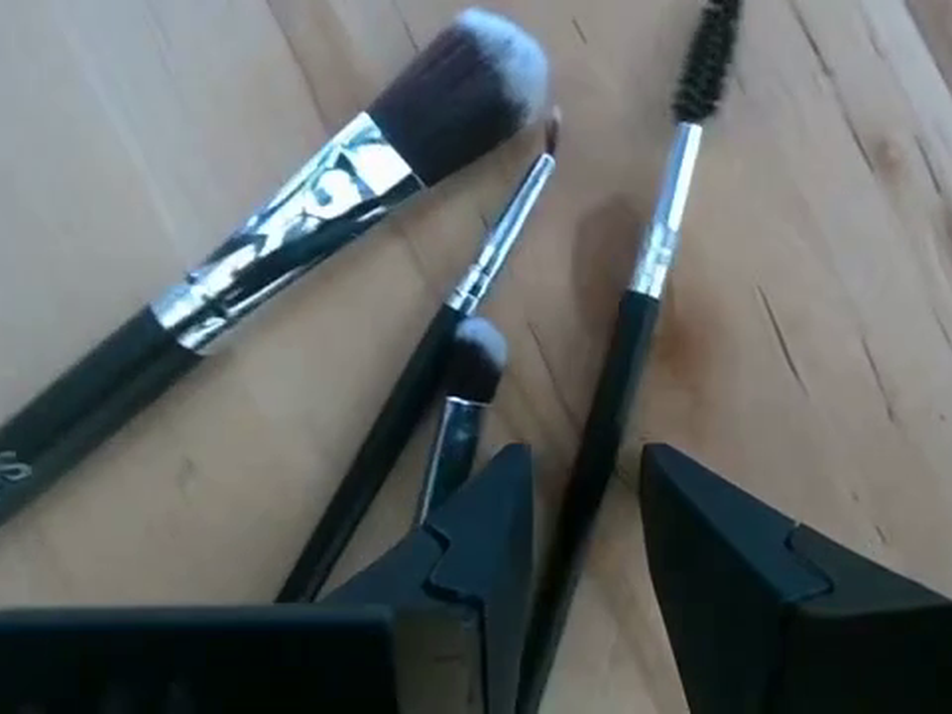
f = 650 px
1. Does pointing the jaws straight at the thin dark handle @ (119, 377) require an upward or a downward shift in the gripper camera image?
up
2. What forward distance along the approach axis separates the fingertips from the silver ferrule @ (357, 179)? Answer in inches.
0.4 in
3. how much sideways and how much vertical for the gripper to target the slim makeup brush @ (465, 98)
Answer in inches.
left: 0.9 in, up: 2.3 in
4. How far to the left or right of where the gripper is pointing is the thin dark handle @ (119, 377)? Answer in inches.
left: 3.0 in
5. Estimate how far the silver ferrule @ (357, 179) sits to the left or right of the gripper tips. Answer in inches.
left: 1.5 in
6. Determine the axial distance between the fingertips and the slim makeup brush @ (465, 98). Answer in inches.
0.5 in
